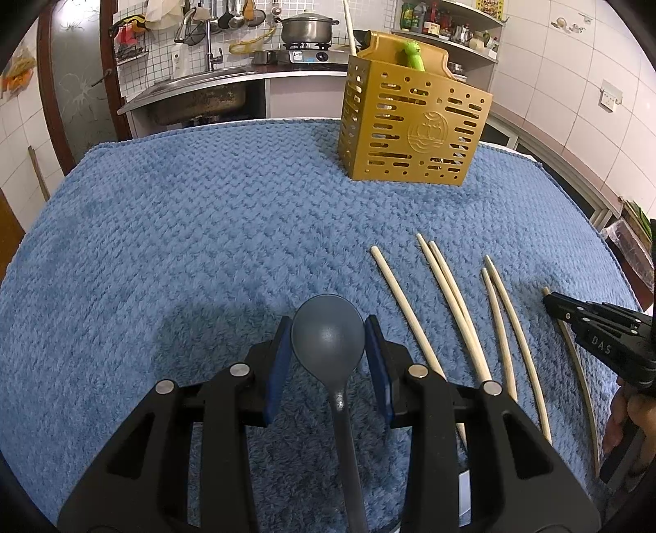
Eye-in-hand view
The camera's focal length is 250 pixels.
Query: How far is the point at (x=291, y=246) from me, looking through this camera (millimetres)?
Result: The z-distance from the camera to the point at (x=291, y=246) is 191 millimetres.
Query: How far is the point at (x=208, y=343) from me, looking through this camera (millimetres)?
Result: The z-distance from the camera to the point at (x=208, y=343) is 136 millimetres.
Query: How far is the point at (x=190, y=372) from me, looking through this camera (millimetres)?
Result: The z-distance from the camera to the point at (x=190, y=372) is 122 millimetres.
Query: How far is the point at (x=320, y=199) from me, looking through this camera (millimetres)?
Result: The z-distance from the camera to the point at (x=320, y=199) is 232 millimetres.
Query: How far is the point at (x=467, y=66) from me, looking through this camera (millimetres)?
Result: The z-distance from the camera to the point at (x=467, y=66) is 1221 millimetres.
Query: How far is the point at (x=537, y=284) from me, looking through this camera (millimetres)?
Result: The z-distance from the camera to the point at (x=537, y=284) is 189 millimetres.
